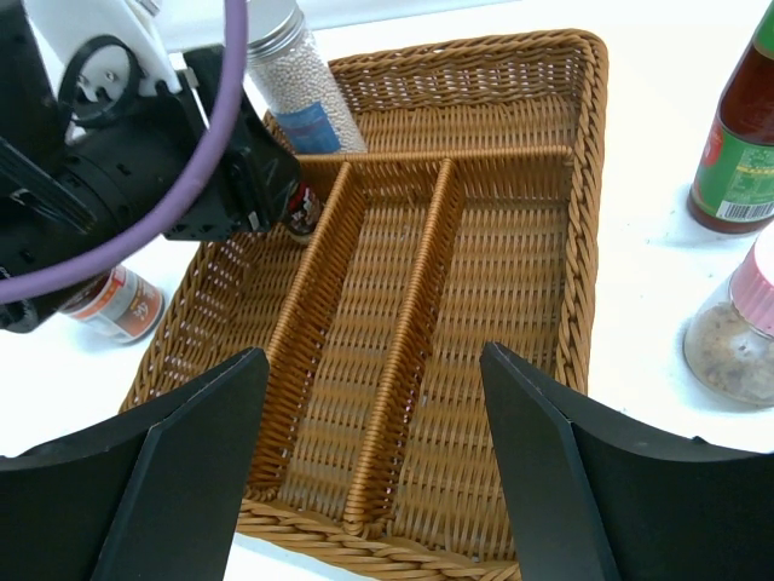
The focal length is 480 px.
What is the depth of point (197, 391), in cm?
10.4
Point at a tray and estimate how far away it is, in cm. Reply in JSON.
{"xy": [452, 245], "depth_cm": 36.2}
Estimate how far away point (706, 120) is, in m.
0.36
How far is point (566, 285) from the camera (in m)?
0.27
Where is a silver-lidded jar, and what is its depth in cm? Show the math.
Pixel: (288, 72)
Endpoints: (263, 97), (326, 66)
Apparent size = sqrt((326 - 263)^2 + (97 - 66)^2) = 70 px
Physical size ≈ 5.4 cm
Distance from the camera = focal length * physical size / apparent size = 480 * 5.4 / 70 = 37.0 cm
